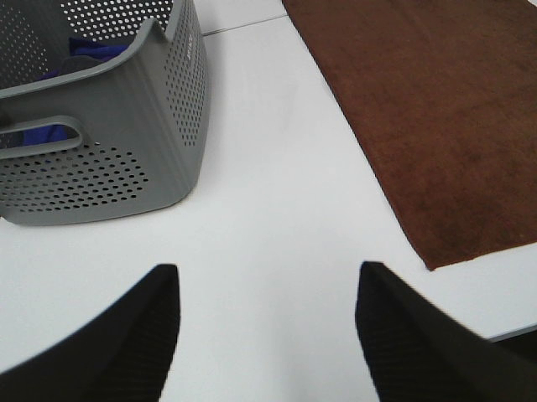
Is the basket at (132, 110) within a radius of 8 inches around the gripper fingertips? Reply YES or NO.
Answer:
NO.
